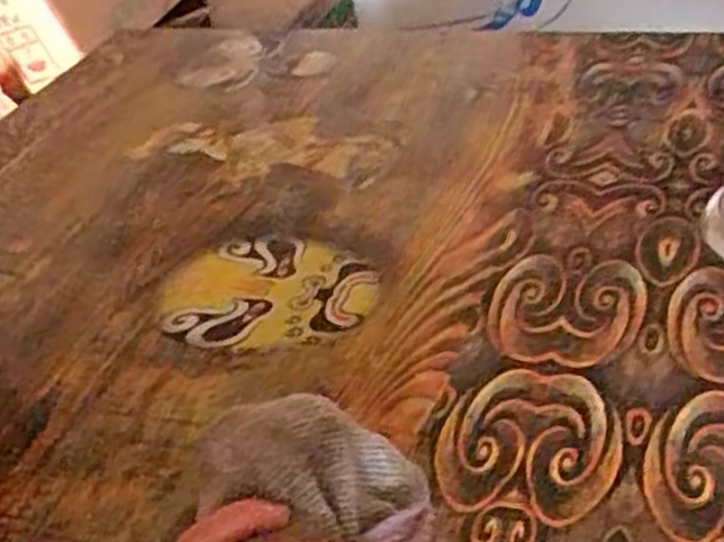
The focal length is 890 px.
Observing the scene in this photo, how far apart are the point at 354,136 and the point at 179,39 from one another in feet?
1.129

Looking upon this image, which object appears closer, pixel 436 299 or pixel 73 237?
pixel 436 299

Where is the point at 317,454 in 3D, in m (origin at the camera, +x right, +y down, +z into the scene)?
(-0.020, 0.082, 0.395)

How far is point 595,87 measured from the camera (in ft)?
2.442

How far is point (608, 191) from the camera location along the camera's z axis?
600 mm

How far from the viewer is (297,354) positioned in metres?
0.513

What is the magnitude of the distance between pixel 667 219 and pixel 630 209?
0.093 feet

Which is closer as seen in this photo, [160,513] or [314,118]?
[160,513]

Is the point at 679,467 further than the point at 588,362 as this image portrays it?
No

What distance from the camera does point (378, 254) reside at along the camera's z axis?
22.63 inches

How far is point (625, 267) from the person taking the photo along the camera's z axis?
526 mm

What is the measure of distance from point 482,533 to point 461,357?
0.120m

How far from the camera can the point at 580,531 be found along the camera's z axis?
38.3 cm

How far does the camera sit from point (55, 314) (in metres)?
0.591

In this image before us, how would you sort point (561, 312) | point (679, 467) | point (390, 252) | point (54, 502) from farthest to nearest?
point (390, 252)
point (561, 312)
point (54, 502)
point (679, 467)

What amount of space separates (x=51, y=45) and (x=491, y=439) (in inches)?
44.31

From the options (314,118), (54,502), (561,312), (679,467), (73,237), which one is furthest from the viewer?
(314,118)

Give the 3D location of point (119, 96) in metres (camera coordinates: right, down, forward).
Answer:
(-0.226, -0.163, 0.881)

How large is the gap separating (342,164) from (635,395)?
323mm

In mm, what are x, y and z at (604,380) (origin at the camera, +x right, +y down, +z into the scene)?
(128, 58, 455)

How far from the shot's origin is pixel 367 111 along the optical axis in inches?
29.88

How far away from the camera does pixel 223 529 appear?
1.226 ft

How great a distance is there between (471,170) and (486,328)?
0.184m
